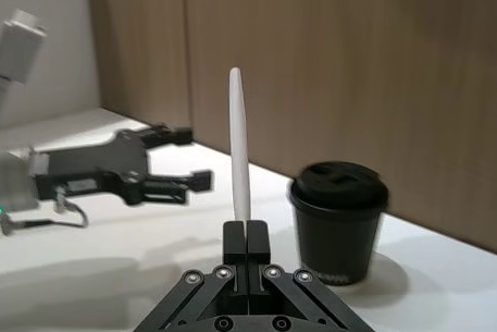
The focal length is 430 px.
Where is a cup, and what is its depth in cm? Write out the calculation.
Pixel: (337, 220)
Opposite edges: (294, 210), (376, 234)
Size in the image = √((376 − 294)² + (234 − 210)²) = 85 px
True size ≈ 7.5 cm
Depth = focal length × true size ÷ size in the image = 430 × 7.5 ÷ 85 = 37.9 cm
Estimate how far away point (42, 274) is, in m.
0.407
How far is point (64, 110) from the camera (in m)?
1.004
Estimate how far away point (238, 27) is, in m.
0.598
